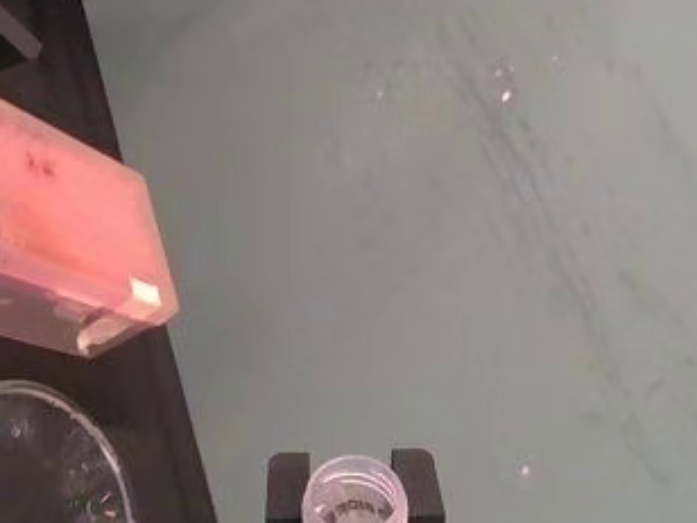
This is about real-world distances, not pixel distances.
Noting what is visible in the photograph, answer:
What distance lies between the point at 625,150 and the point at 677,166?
46 millimetres

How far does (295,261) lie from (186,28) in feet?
1.143

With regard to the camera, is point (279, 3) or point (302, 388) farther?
point (279, 3)

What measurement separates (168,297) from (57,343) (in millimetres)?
55

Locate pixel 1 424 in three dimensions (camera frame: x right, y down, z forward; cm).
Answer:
(-6.2, 2.9, 16.1)

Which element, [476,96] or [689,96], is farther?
[476,96]

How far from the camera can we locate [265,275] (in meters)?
0.921

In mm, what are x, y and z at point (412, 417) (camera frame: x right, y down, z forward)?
(57, 137, 814)

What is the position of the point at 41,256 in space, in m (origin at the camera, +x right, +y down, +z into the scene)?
(-0.124, -0.002, 0.357)

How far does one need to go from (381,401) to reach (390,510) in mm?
688

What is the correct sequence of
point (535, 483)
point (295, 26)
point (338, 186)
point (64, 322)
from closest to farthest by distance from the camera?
point (64, 322) → point (535, 483) → point (338, 186) → point (295, 26)

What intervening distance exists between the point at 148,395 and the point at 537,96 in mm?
510

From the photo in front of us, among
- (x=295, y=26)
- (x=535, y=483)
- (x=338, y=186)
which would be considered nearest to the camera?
(x=535, y=483)

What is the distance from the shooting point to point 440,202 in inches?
33.42

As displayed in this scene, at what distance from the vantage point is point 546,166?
2.657 feet

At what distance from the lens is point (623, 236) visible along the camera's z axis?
763 mm

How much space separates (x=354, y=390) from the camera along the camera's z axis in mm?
846

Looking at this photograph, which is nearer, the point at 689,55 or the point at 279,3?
the point at 689,55

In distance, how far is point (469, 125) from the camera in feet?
2.797

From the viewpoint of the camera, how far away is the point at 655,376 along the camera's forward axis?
0.727m

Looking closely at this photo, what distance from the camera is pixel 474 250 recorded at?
82.3cm

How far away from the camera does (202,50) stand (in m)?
1.034

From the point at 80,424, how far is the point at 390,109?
2.451 ft
